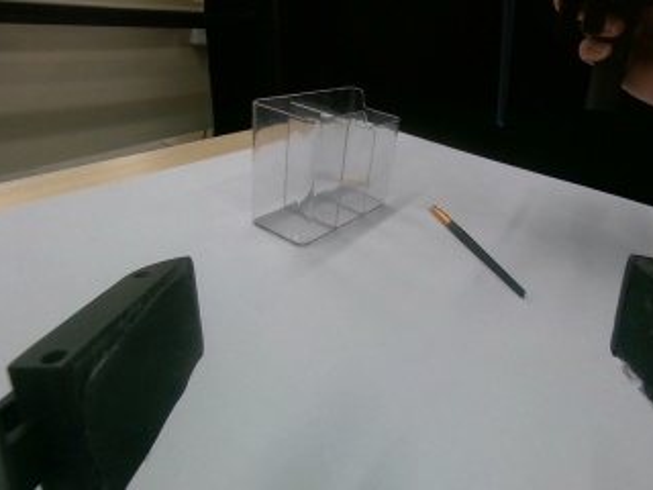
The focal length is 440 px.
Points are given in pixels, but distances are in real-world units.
Tell me the distance between the spot at (556, 256) and the spot at (107, 439). approximately 390 millimetres
What's the 3D distance the spot at (425, 194) to the spot at (335, 313)? approximately 227 millimetres
closer to camera: the spot at (335, 313) or the spot at (3, 125)? the spot at (335, 313)
Depth estimate for the spot at (174, 113), please. approximately 1746 millimetres
